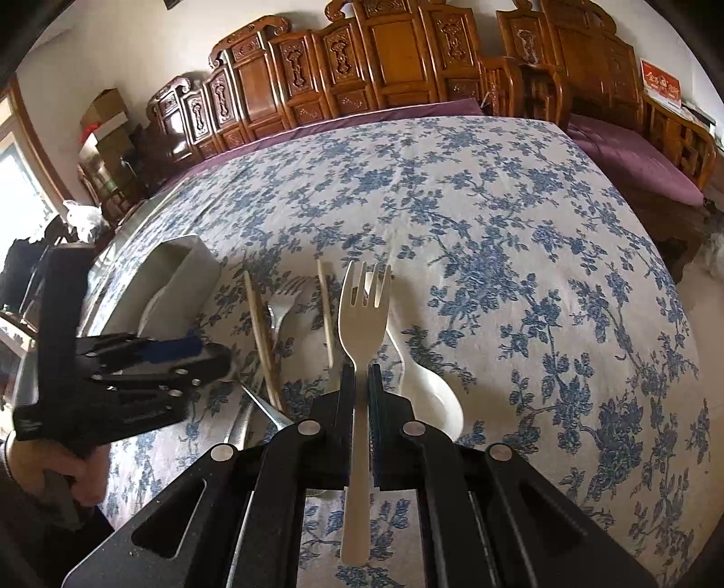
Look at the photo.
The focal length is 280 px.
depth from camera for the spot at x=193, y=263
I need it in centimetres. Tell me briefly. Measured from the camera, the spot at x=193, y=263 is 26.7cm away.
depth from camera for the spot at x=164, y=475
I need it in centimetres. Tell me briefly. Measured from the camera, the spot at x=164, y=475 is 16.9cm away.
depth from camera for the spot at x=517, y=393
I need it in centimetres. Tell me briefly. Measured from the camera, the spot at x=517, y=393 is 15.3cm away.
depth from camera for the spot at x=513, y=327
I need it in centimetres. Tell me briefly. Measured from the camera, the spot at x=513, y=327 is 18.1cm away.
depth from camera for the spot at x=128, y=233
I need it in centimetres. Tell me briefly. Measured from the camera, the spot at x=128, y=233 is 63.1cm away.
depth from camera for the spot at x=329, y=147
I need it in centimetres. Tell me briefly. Measured from the camera, the spot at x=329, y=147 is 48.2cm away.
